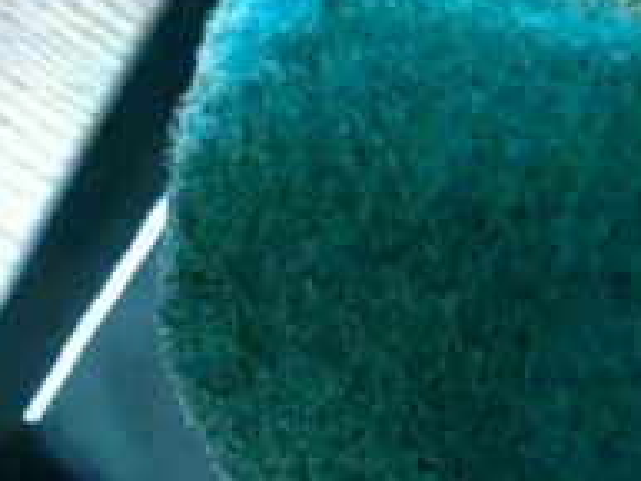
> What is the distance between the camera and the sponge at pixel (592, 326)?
~5.3 cm
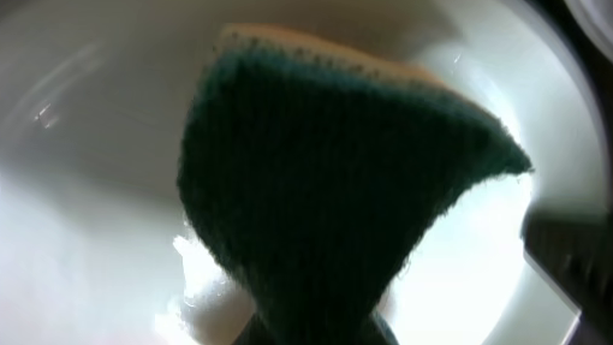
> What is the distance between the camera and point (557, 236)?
~11.5 cm
